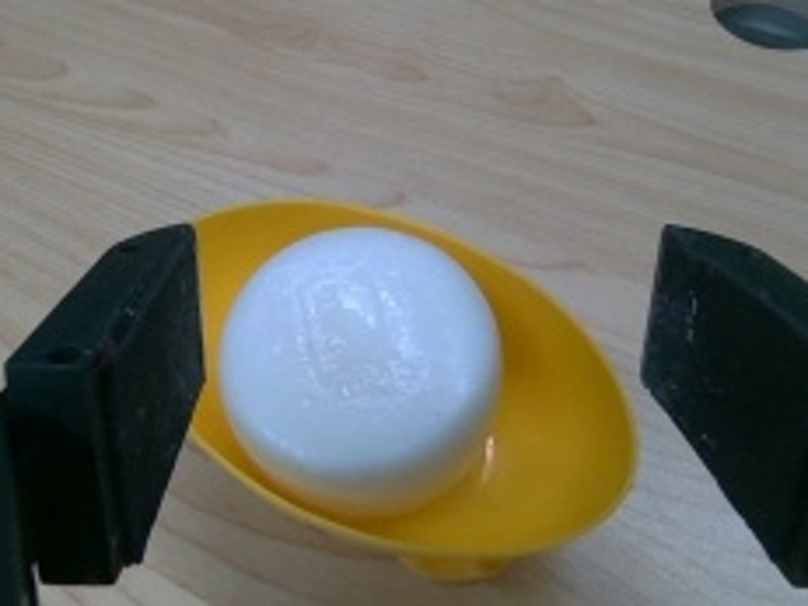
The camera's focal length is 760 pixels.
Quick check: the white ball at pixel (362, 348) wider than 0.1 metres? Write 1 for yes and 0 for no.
0
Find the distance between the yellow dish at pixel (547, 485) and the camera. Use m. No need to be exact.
Approx. 0.17 metres
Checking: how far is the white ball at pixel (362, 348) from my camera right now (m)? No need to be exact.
Approx. 0.17 metres
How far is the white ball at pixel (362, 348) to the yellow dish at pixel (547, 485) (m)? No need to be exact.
Approx. 0.05 metres
